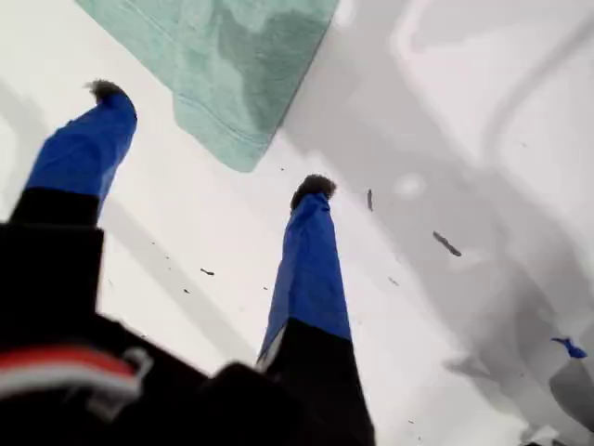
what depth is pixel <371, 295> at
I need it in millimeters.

232

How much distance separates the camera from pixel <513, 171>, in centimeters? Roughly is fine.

17

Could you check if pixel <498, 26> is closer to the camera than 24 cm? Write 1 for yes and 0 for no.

1

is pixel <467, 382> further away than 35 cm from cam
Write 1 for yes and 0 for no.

0

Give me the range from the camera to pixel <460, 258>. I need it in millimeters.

201

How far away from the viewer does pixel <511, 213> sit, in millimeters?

181

